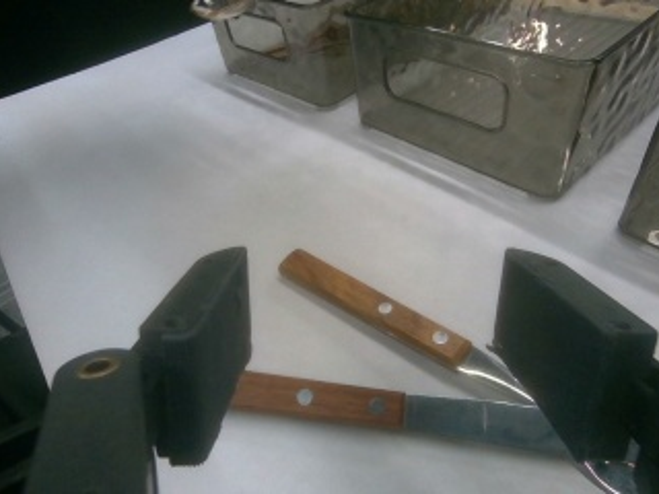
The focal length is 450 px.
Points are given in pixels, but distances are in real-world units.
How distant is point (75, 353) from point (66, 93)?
33.5cm

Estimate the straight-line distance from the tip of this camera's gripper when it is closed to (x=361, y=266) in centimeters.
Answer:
11.4

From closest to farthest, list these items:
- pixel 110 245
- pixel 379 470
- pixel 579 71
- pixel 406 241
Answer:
pixel 379 470 → pixel 579 71 → pixel 406 241 → pixel 110 245

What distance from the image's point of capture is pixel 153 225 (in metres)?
0.274

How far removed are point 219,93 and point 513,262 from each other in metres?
0.357

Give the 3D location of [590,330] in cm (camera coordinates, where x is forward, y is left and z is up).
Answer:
(7.2, -4.2, -1.4)

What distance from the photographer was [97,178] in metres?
0.322

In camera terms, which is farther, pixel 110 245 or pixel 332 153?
pixel 332 153

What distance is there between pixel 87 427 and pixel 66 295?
0.718 ft

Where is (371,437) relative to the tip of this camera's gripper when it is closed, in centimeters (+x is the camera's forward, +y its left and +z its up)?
(5.2, -0.6, -6.4)

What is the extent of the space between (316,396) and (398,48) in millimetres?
195

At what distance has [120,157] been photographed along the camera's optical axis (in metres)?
0.339

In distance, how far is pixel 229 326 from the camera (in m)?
0.082

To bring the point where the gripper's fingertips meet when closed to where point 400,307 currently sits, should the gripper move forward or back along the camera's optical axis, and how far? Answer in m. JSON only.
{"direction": "forward", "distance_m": 0.077}

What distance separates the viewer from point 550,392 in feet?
0.273

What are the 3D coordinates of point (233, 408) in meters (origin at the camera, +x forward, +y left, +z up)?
(0.175, 0.037, -0.063)

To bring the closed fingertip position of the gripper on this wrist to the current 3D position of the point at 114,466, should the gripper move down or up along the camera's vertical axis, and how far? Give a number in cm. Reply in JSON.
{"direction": "down", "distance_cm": 1.7}

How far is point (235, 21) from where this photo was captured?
365 mm

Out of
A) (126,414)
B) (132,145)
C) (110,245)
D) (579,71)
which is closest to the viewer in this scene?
(126,414)

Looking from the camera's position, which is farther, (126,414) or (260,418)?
(260,418)

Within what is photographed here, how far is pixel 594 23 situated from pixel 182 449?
466mm

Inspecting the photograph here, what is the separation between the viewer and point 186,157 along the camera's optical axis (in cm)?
32.6

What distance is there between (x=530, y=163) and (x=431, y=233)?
0.062 meters

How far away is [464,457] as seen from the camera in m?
0.155

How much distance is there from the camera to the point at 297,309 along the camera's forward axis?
211mm

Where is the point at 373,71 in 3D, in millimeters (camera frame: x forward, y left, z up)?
(279, -28, 110)

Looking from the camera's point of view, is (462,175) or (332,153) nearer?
(462,175)
